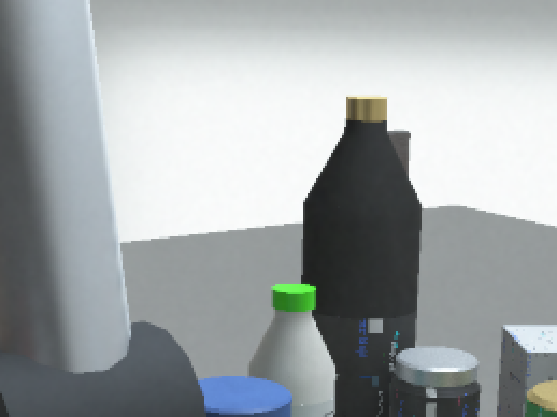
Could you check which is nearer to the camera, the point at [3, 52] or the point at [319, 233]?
the point at [3, 52]
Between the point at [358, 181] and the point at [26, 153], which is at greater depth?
the point at [358, 181]
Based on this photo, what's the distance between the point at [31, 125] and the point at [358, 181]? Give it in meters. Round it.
about 0.32 metres
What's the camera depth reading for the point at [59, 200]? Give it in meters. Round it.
about 0.70 metres
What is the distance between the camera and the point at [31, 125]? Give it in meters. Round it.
about 0.70 metres
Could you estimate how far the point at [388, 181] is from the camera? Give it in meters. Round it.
about 0.96 metres
